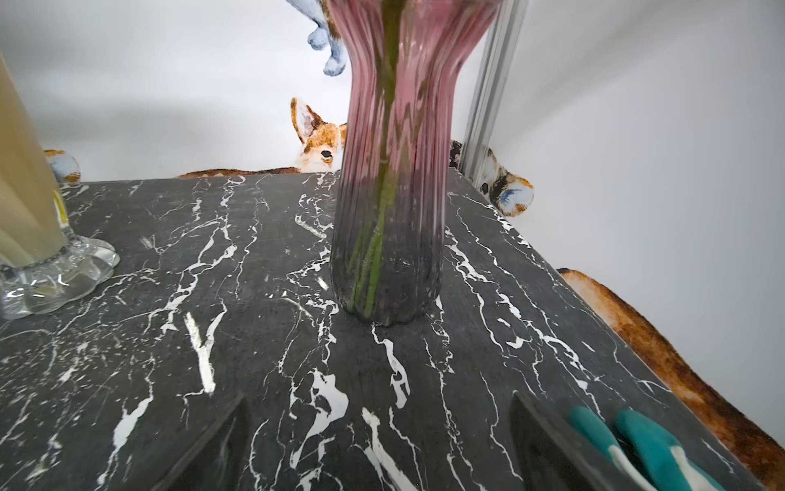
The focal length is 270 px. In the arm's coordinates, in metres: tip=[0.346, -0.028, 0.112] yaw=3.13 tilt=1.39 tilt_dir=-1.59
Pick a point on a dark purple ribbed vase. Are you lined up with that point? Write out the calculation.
Dark purple ribbed vase: pixel (390, 212)
Where the gripper would land if it went straight down: below the image
Gap right in the image ≈ 0.004 m
Gap up in the image ≈ 0.114 m
Image right, in the arm's axes = (cos(yaw), sin(yaw)) = (cos(3.13), sin(3.13)) = (-1.000, 0.012)
Image up, in the arm's axes = (-sin(yaw), cos(yaw)) = (-0.012, -1.000)
Move = gap right * image right + gap up * image up = 0.004 * (-1.000, 0.012) + 0.114 * (-0.012, -1.000) = (-0.005, -0.114) m
Target = tip + move = (0.346, -0.028) + (-0.005, -0.114) = (0.341, -0.142) m
Length of the move = sqrt((-0.005)^2 + (-0.114)^2) = 0.114 m
Lined up (within 0.02 m)? 0.114 >= 0.02, so no
